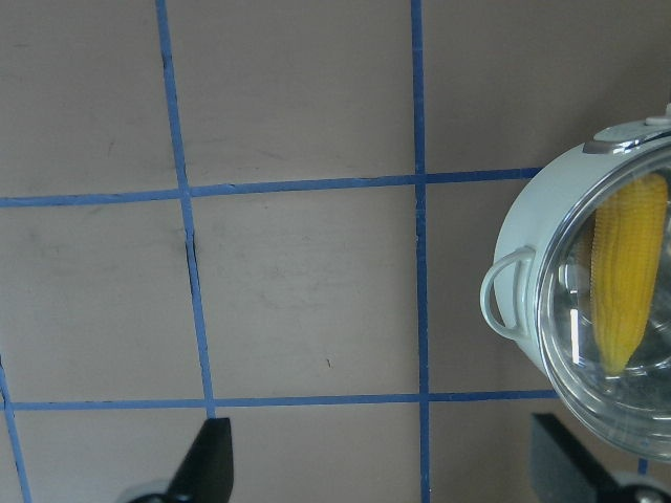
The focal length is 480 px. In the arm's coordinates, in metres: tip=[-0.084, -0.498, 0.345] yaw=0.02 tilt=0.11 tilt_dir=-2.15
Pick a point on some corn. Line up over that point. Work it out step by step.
Corn: at (630, 219)
Spot straight below the gripper: (371, 241)
Error right in the image ≈ 0.208 m
Error up in the image ≈ 0.035 m
Image right, in the arm's axes = (cos(yaw), sin(yaw)) = (cos(0.02), sin(0.02)) = (1.000, 0.020)
Image up, in the arm's axes = (-sin(yaw), cos(yaw)) = (-0.020, 1.000)
Move = error right × image right + error up × image up = 0.208 × (1.000, 0.020) + 0.035 × (-0.020, 1.000) = (0.207, 0.039) m
Goal = tip + move = (-0.084, -0.498) + (0.207, 0.039) = (0.123, -0.459) m
Distance to move = √(0.207² + 0.039²) = 0.211 m
Lined up to begin with (within 0.02 m)? 0.211 ≥ 0.02, so no
